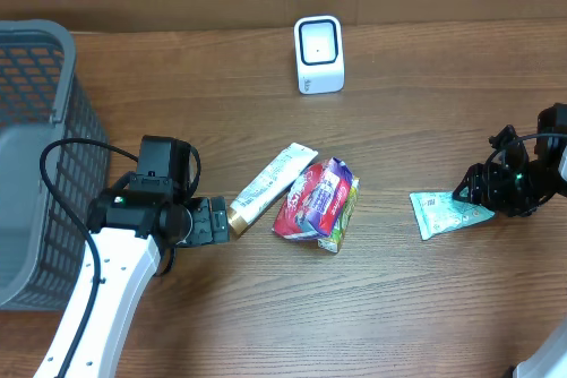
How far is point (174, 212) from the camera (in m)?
0.565
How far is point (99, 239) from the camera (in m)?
0.505
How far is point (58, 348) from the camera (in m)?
0.439
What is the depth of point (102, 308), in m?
0.461
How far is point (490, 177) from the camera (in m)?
0.823
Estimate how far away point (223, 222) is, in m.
0.732
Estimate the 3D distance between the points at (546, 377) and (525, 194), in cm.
29.1
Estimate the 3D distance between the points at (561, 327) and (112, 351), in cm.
48.0
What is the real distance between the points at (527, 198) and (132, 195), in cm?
58.9
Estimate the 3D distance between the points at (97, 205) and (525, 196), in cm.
61.7
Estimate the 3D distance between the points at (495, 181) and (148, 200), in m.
0.556
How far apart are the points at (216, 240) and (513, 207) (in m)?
0.474
